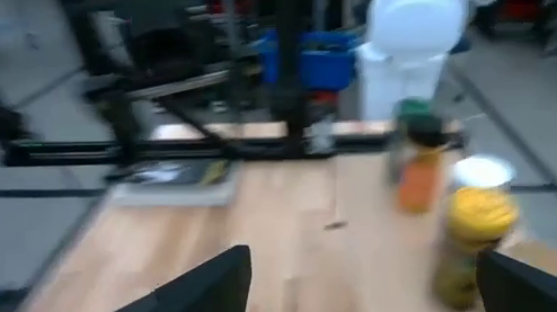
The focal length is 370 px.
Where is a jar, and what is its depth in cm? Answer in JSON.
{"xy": [482, 210], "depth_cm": 27.0}
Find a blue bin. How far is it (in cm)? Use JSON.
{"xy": [326, 65], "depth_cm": 217.1}
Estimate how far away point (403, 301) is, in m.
0.336
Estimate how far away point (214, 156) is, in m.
0.788
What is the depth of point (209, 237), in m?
0.616
